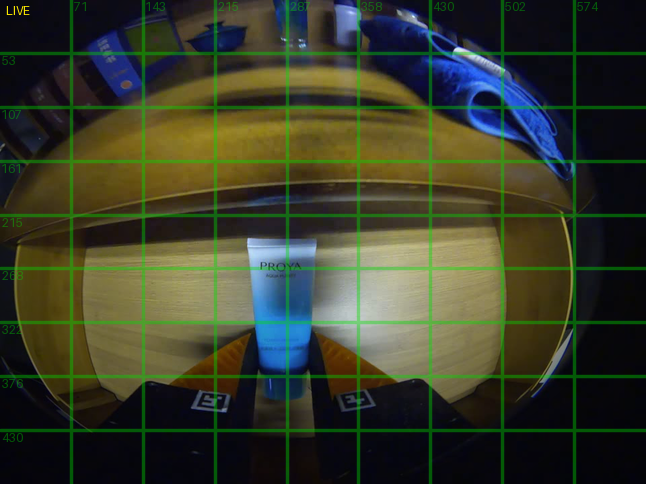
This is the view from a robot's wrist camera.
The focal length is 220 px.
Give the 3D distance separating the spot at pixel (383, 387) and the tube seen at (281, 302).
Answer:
2.7 inches.
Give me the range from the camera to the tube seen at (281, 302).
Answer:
4.1 inches.
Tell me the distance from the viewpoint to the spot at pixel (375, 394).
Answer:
2.5 inches.
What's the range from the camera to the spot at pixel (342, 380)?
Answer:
3.1 inches.
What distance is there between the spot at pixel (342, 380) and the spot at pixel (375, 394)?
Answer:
0.8 inches.
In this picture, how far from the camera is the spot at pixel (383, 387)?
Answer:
2.7 inches.
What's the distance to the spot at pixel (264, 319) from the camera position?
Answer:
4.2 inches.
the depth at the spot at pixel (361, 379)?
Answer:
3.1 inches.
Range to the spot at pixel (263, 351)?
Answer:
4.3 inches.
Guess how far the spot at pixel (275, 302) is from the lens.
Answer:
4.1 inches.
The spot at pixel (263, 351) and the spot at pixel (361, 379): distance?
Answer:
2.3 inches.
